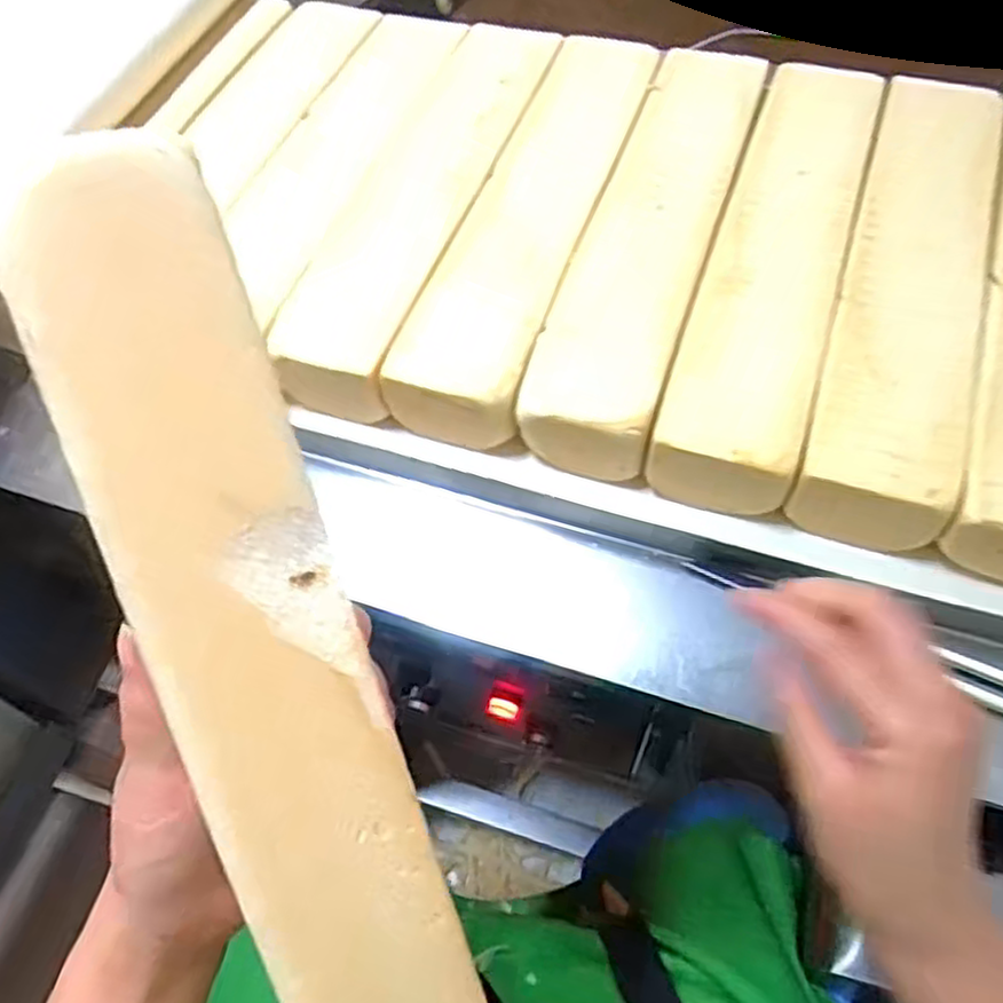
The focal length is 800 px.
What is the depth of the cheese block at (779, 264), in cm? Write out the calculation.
Edge pixels: (816, 67), (711, 511)
Actual size ≈ 28.8 cm
Apparent size = √((816 - 711)² + (511 - 67)²) = 456 px
Distance from the camera = focal length · actual size / apparent size = 800 · 28.8 / 456 = 50.5 cm
